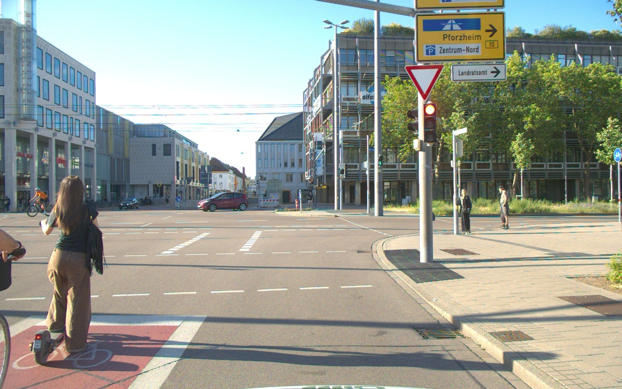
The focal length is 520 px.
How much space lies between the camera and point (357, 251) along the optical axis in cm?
1336

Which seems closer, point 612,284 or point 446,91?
point 612,284

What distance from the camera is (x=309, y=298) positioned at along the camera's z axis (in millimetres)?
7466

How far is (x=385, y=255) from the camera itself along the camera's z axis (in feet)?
41.6

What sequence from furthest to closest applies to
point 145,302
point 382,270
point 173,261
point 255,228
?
1. point 255,228
2. point 173,261
3. point 382,270
4. point 145,302

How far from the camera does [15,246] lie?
3.10 meters

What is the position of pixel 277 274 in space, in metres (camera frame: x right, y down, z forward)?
(-0.71, 1.45, 9.58)

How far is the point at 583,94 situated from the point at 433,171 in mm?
18995

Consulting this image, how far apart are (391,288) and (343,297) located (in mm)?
1199

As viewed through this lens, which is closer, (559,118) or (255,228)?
(255,228)

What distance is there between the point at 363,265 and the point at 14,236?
331 inches

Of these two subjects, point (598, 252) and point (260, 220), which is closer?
point (598, 252)

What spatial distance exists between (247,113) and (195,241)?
22.0 m

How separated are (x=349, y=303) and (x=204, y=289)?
2.42 metres

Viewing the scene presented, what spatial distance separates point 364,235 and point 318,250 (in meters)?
5.32

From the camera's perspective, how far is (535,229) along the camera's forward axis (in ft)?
64.6

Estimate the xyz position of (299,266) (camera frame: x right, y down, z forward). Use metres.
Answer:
(-0.33, 1.45, 10.54)

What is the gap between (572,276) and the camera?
887cm

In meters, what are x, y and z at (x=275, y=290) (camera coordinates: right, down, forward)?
(-0.63, 1.46, 8.04)

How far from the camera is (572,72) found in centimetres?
5778

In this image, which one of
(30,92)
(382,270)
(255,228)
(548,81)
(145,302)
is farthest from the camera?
(30,92)

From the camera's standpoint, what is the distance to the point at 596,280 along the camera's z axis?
336 inches

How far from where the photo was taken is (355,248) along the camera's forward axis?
14.0 meters
